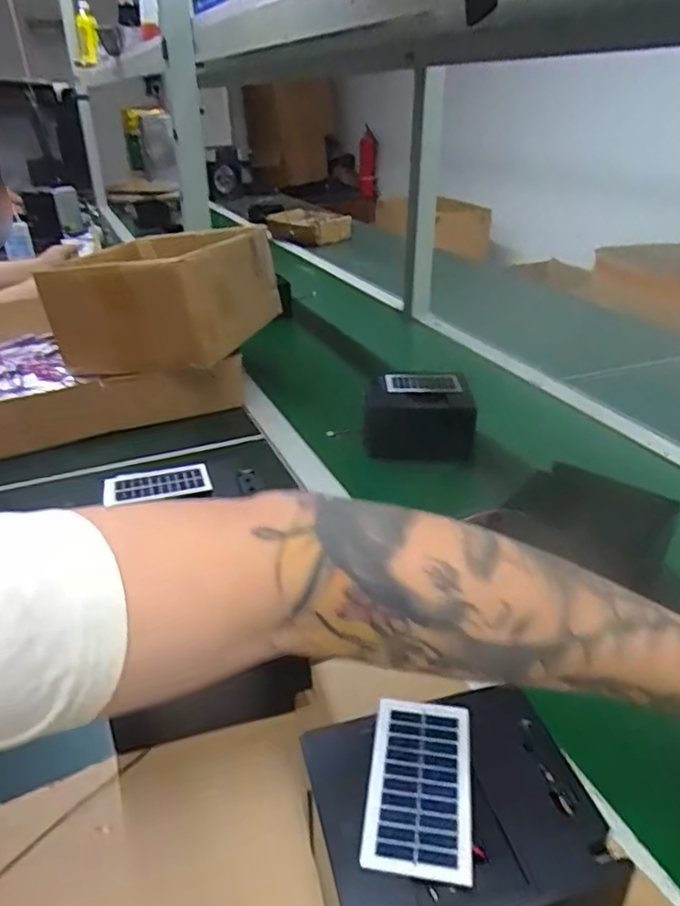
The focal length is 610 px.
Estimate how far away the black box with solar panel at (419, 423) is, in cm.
80.7
